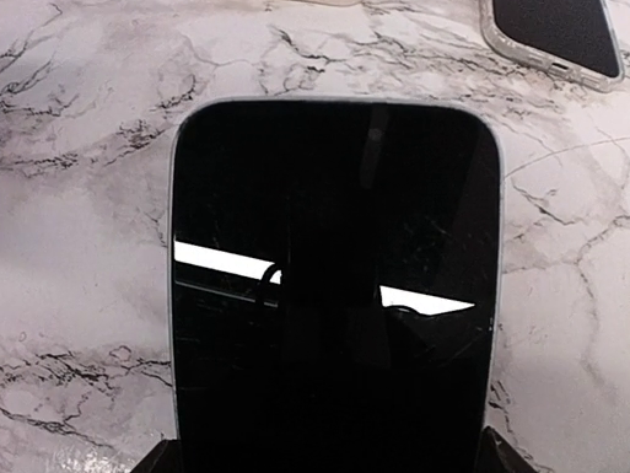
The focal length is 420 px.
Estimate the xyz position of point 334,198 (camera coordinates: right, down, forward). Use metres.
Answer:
(0.004, -0.008, 0.084)

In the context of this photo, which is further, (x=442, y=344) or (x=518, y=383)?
(x=518, y=383)

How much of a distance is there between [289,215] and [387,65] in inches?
4.08

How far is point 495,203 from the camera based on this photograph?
84 millimetres

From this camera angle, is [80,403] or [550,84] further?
[550,84]

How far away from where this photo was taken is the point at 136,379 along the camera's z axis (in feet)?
0.391

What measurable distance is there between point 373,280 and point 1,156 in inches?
6.31

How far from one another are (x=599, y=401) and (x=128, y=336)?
16.4cm

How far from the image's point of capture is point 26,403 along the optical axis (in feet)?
0.374

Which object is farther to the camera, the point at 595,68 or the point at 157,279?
the point at 595,68

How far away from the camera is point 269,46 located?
159mm

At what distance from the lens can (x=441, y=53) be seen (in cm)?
16.2

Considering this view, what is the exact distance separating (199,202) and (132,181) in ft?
0.229

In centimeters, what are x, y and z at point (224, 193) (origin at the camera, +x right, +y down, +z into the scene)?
(-1.8, -0.9, 8.4)

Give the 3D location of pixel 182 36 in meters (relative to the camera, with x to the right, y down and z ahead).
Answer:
(-0.056, -0.085, 0.161)

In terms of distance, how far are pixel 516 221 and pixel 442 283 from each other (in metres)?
0.074

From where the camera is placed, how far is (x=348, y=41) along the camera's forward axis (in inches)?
6.36

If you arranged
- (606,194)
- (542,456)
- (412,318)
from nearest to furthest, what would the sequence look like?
(412,318) → (542,456) → (606,194)

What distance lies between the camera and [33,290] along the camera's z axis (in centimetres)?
12.6

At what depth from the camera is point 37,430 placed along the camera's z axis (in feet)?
0.366

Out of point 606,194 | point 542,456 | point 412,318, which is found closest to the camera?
point 412,318

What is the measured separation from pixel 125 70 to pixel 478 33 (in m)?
0.154

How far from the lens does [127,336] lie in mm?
123
